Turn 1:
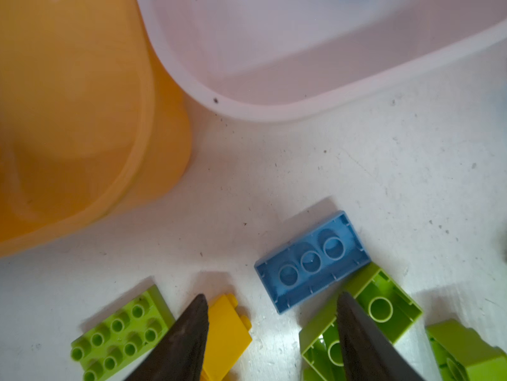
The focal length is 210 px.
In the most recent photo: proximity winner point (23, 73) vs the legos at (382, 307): the legos at (382, 307)
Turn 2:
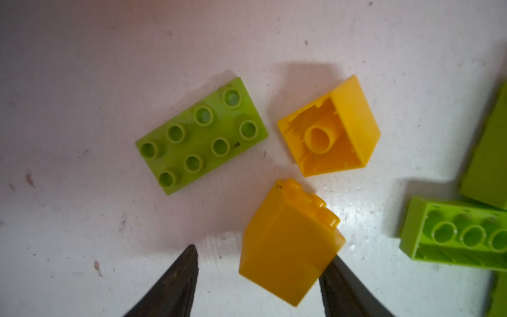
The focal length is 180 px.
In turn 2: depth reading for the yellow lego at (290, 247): 7.8 centimetres
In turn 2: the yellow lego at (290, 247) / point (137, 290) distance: 11.2 centimetres
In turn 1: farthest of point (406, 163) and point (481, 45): point (406, 163)
